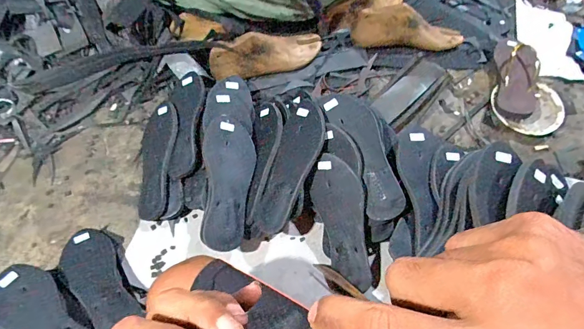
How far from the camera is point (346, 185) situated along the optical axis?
59.9cm

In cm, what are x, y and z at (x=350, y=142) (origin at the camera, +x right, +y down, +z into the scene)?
(9.9, -3.8, 60.5)

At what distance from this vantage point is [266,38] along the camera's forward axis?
741 millimetres

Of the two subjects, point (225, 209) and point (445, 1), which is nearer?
point (225, 209)

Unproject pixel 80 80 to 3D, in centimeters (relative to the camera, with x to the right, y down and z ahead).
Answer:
(-47.8, -18.9, 81.3)

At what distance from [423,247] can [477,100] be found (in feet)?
1.254

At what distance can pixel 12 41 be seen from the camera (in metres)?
0.824

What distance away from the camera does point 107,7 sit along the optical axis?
2.656 ft

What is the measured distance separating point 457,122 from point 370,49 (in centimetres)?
25.0

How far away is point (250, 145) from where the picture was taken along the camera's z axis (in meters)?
0.675

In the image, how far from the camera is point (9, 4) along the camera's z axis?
80.4 cm

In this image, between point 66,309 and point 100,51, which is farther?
point 100,51

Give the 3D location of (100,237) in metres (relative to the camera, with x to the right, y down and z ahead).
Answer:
(-0.360, 0.138, 0.675)

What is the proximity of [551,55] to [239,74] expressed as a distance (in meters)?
0.758

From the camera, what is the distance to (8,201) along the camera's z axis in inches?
28.46

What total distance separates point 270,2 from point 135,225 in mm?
538

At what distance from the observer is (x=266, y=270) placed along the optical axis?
0.645m

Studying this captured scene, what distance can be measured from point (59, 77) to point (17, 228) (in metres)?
0.343

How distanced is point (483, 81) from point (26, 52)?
40.51 inches

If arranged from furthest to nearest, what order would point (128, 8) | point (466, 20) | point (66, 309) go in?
1. point (466, 20)
2. point (128, 8)
3. point (66, 309)

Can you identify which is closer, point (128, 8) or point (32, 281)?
point (32, 281)

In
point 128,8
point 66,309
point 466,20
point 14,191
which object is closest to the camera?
point 66,309

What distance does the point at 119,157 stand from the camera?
755mm
